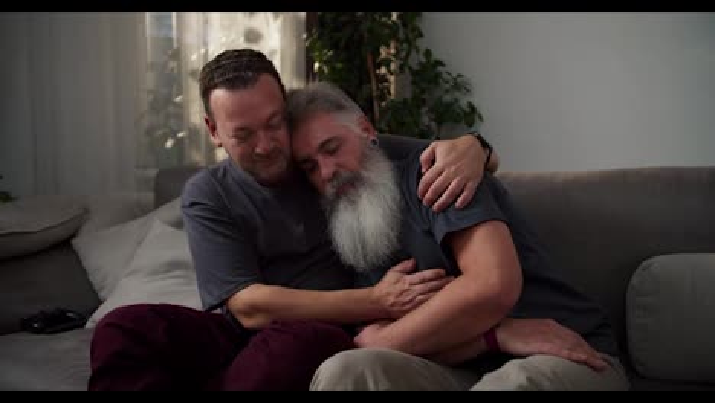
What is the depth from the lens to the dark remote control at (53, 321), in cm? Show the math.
Edges: (20, 326), (85, 315)
Real size parallel to the image plane ≈ 19.3 cm
Size in the image = √((85 − 20)² + (326 − 315)²) = 66 px
Focal length ≈ 720 px
Depth = focal length × real size / size in the image = 720 × 19.3 / 66 = 210.5 cm
